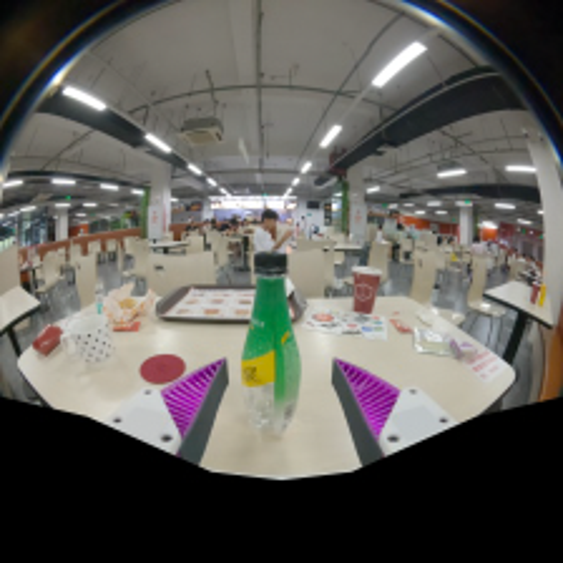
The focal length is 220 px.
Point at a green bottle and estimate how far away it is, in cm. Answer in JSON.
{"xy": [270, 353], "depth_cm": 17.7}
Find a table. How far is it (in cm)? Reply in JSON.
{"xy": [418, 373], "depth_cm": 31.7}
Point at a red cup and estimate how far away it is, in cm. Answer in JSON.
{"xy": [365, 290], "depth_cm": 58.1}
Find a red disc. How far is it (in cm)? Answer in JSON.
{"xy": [164, 368], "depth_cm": 32.1}
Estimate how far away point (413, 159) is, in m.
4.635
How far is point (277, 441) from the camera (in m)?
0.207
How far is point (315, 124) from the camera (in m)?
3.898
